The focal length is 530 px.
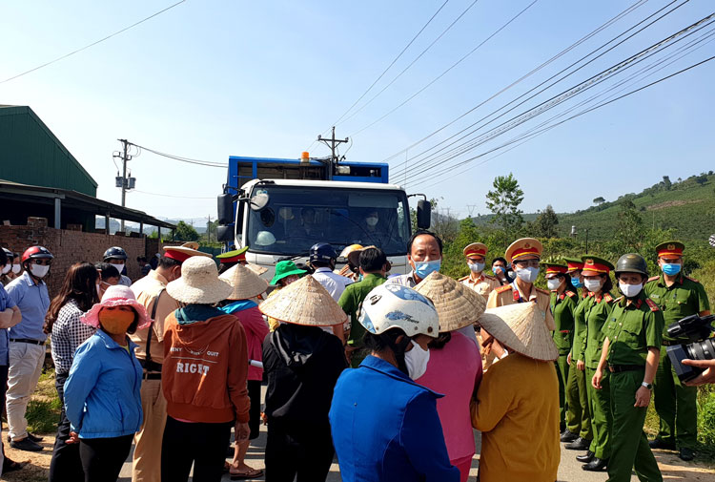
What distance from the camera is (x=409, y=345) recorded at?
7.25 ft

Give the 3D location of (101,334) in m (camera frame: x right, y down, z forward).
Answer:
(-1.65, 0.60, 3.39)

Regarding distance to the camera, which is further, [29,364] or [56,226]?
[56,226]

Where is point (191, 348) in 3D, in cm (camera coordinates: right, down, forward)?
(-107, 69, 337)

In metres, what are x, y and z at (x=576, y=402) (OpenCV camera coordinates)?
(2.53, 1.86, 6.09)

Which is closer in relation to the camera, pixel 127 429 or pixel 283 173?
pixel 127 429

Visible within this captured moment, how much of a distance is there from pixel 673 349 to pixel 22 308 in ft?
18.8

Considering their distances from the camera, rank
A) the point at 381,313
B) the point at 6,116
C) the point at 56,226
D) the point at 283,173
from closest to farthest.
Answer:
1. the point at 381,313
2. the point at 283,173
3. the point at 56,226
4. the point at 6,116

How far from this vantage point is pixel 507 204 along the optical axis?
38.0 meters

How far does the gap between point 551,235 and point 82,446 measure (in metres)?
61.3

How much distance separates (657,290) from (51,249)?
43.2 feet

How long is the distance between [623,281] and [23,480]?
216 inches

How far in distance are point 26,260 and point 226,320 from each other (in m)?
3.14

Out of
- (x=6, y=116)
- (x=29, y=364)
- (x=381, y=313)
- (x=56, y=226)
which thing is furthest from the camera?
(x=6, y=116)

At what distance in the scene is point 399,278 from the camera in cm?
482

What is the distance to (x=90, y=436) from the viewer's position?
10.7 ft

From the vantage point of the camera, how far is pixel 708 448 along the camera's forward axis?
567 centimetres

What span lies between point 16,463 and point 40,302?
157 centimetres

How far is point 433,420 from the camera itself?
1926 mm

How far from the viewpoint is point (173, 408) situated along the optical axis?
3.42 m

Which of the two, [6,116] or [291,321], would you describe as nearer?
[291,321]

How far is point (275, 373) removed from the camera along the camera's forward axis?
10.5 feet

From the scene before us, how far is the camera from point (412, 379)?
2270 mm
